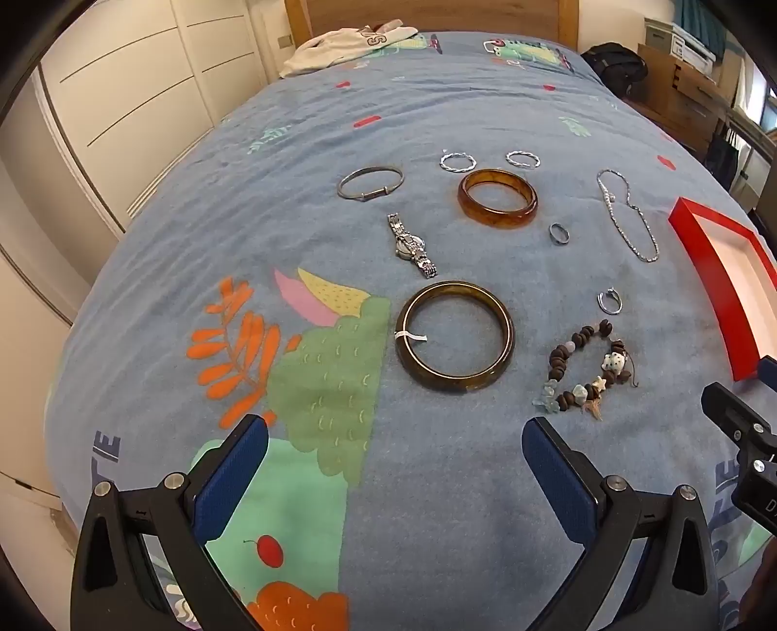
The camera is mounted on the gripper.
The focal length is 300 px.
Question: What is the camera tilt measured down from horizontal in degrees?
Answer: 57°

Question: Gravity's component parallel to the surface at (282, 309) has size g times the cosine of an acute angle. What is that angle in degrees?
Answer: 90°

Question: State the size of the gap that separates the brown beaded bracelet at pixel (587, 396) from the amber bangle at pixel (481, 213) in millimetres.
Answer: 104 mm

